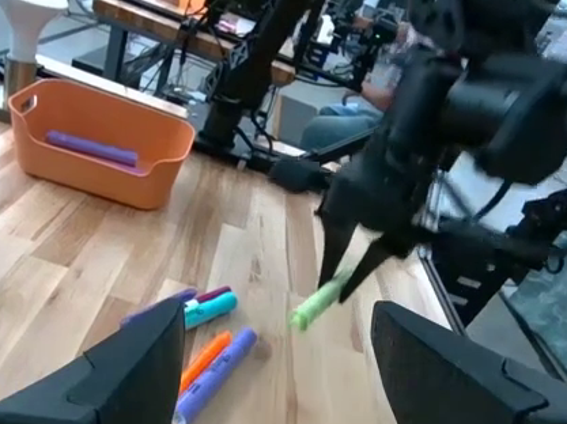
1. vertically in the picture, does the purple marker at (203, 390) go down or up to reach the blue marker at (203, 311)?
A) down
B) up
B
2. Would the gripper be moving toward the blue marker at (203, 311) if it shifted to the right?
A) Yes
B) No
B
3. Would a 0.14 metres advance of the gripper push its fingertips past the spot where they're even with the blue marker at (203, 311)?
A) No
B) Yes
A
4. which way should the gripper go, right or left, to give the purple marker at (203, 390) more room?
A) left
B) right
B
